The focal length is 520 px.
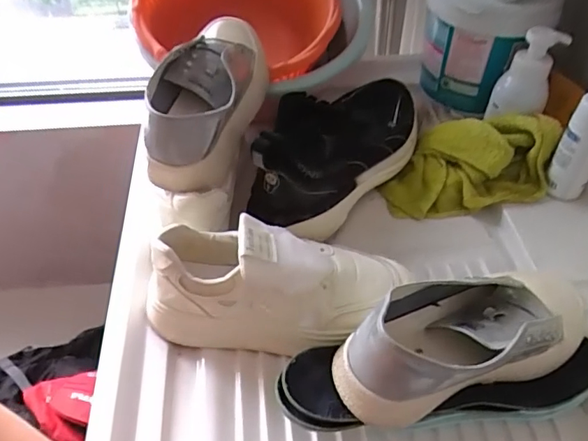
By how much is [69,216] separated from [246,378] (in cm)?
122.9

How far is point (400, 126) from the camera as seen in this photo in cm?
68.0

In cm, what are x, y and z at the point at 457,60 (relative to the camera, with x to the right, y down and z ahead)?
(22.3, -21.9, 71.3)

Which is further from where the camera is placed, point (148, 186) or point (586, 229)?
point (148, 186)

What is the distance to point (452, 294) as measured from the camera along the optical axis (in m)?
0.501

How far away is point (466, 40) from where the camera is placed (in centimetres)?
68.1

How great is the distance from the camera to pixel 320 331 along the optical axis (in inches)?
19.12

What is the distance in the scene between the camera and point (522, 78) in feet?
2.192

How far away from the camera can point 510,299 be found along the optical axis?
19.15 inches

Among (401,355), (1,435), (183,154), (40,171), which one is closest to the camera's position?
(1,435)

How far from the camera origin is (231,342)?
1.659 ft

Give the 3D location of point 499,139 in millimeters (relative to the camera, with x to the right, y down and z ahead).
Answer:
(257, -101, 651)

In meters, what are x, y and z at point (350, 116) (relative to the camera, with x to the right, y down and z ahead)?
(0.072, -0.133, 0.664)

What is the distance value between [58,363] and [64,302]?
1.143 feet

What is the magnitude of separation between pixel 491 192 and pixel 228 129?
0.342 meters

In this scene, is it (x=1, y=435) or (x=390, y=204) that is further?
(x=390, y=204)

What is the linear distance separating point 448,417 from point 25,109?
54.02 inches

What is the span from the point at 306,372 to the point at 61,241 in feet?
4.561

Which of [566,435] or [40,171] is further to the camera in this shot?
[40,171]

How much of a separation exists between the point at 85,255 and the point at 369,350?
1.472 metres

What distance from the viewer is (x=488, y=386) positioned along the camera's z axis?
45.7 centimetres

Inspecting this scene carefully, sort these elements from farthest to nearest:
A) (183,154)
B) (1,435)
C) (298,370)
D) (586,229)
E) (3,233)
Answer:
1. (3,233)
2. (586,229)
3. (183,154)
4. (298,370)
5. (1,435)

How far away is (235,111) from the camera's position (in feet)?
1.790
